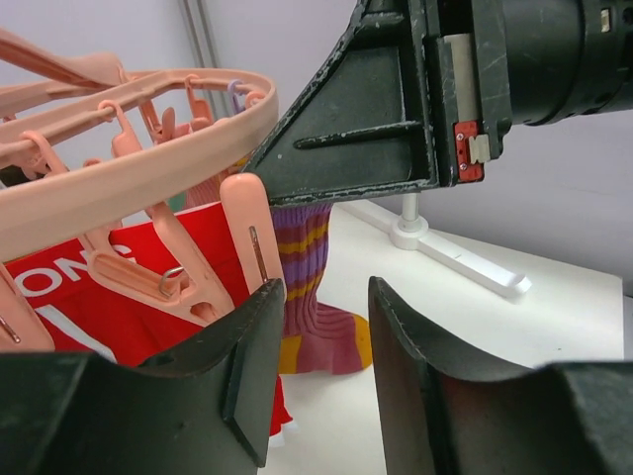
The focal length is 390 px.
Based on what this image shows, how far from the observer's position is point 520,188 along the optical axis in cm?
52.8

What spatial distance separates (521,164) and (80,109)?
501mm

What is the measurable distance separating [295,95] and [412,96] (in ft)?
1.728

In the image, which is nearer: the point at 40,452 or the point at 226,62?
the point at 40,452

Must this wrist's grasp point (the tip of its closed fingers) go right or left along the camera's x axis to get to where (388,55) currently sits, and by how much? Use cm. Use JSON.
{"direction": "right", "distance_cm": 2.4}

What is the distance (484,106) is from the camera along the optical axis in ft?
0.415

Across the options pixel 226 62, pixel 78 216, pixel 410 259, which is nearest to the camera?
pixel 78 216

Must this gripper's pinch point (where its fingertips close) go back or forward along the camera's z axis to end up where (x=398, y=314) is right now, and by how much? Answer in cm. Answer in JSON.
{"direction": "back", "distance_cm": 4.5}

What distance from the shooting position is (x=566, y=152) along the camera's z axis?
0.474m

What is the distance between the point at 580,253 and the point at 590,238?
2.8 cm

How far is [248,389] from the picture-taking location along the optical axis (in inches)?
3.32

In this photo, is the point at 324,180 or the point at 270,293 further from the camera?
the point at 324,180

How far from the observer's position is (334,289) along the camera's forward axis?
0.537 meters

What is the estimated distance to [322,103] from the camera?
0.484 ft

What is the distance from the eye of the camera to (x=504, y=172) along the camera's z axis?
0.527 meters

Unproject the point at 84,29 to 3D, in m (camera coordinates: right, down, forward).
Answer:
(-0.301, -0.265, 0.485)

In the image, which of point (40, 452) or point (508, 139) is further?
point (508, 139)

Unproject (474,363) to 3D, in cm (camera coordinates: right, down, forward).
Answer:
(2.8, 2.3, 7.1)

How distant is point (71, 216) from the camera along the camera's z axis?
0.110 m

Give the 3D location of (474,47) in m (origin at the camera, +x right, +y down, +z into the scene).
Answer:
(0.050, -0.062, 0.125)

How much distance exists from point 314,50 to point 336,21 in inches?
2.28

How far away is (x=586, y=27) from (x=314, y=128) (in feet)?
0.333

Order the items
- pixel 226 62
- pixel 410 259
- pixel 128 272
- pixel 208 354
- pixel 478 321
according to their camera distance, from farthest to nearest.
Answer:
pixel 226 62, pixel 410 259, pixel 478 321, pixel 128 272, pixel 208 354

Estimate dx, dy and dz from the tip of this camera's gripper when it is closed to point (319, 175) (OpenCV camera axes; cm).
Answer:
(-0.2, -4.3, 0.0)

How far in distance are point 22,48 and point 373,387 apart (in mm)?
406

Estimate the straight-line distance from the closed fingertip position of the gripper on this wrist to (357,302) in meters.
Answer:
0.376

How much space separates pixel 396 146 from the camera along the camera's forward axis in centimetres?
15.0
